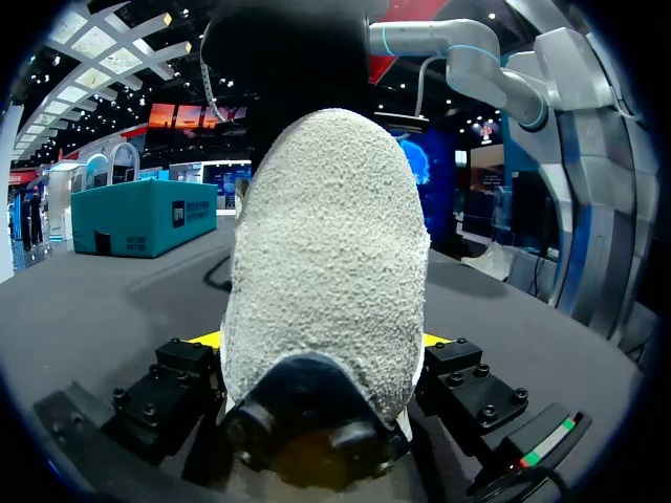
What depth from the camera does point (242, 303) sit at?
0.06 metres

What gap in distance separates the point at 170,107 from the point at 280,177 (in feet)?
22.64

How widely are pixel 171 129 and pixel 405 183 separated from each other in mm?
6627

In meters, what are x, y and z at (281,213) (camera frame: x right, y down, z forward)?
(-0.013, -0.010, 0.062)

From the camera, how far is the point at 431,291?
264 mm

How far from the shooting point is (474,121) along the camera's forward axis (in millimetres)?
3770

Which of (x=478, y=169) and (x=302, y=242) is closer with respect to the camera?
(x=302, y=242)

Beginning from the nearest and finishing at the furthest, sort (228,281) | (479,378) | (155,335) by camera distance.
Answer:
1. (479,378)
2. (155,335)
3. (228,281)

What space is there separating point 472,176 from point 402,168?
564.9 cm

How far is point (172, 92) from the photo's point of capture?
12.086 feet

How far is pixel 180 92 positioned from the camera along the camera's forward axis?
12.542 ft

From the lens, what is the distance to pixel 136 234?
0.952 feet

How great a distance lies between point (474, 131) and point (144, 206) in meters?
5.95

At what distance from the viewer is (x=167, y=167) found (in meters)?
4.41

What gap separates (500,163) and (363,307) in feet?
17.11

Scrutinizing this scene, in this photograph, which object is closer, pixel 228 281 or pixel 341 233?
pixel 341 233

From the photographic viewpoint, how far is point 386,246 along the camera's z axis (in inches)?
2.42

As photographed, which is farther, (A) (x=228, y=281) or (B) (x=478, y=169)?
(B) (x=478, y=169)

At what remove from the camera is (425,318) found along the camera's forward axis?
0.649ft

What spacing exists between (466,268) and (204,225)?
647 mm

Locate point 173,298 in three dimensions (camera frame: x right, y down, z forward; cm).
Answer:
(-16.6, 5.2, 19.5)

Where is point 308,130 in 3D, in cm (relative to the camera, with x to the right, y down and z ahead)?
(-0.6, -3.9, 6.5)

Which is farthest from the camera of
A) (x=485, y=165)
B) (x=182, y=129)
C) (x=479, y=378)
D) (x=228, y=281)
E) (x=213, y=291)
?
(x=182, y=129)
